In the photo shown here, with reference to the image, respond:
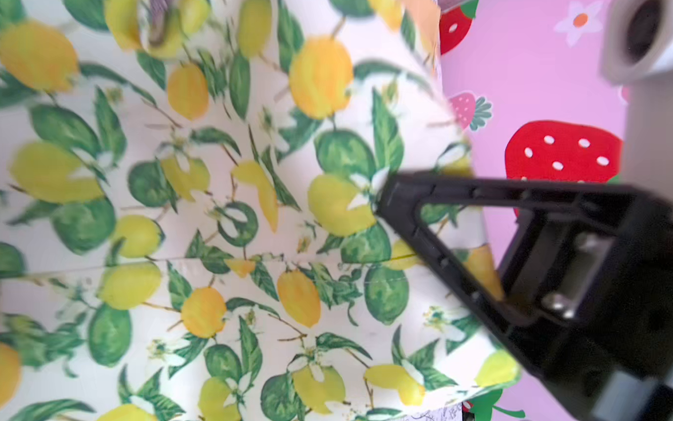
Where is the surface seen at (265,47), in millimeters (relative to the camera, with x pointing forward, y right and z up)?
(126, -25, 54)

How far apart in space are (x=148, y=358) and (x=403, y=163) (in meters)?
0.14

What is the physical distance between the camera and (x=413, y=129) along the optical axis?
0.380 ft

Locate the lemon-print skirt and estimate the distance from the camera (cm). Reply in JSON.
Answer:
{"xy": [180, 226], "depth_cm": 17.0}

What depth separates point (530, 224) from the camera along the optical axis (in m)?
0.12

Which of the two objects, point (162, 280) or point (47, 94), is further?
point (162, 280)

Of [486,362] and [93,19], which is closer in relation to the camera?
[486,362]

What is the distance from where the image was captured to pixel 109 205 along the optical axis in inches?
5.90

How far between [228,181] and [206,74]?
4.5cm

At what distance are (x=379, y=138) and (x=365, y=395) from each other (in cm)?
9.4

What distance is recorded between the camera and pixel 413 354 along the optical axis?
4.75 inches

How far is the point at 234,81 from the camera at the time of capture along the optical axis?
14.5cm

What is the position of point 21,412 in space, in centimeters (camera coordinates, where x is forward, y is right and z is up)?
(11.7, -11.0, -6.7)

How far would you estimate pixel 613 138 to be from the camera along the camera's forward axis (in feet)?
1.53

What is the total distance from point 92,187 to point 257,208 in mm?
67

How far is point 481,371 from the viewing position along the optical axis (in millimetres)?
115

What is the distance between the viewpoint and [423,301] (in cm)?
11.8

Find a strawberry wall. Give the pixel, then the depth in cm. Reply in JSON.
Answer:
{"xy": [533, 65], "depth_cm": 53.6}
